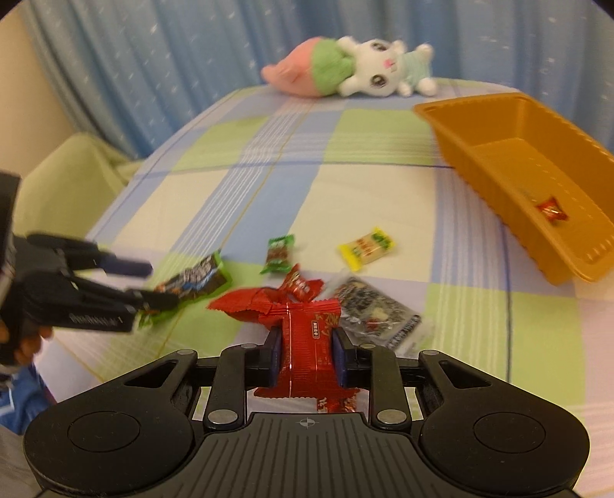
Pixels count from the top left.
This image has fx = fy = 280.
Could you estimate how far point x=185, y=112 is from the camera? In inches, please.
37.0 in
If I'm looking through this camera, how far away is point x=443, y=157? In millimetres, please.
321 mm
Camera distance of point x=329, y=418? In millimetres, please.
55 mm
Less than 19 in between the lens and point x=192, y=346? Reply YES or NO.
YES
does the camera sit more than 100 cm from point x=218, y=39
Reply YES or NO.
NO
